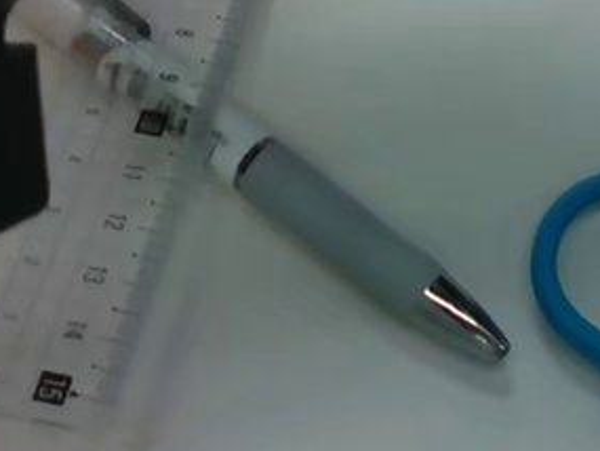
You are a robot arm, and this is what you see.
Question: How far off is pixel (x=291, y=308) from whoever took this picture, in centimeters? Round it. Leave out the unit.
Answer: 23

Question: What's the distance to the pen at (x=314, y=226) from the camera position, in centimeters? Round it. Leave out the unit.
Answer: 22

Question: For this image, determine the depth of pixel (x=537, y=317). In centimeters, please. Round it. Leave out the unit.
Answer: 22

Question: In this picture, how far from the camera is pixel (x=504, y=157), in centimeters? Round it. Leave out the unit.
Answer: 23

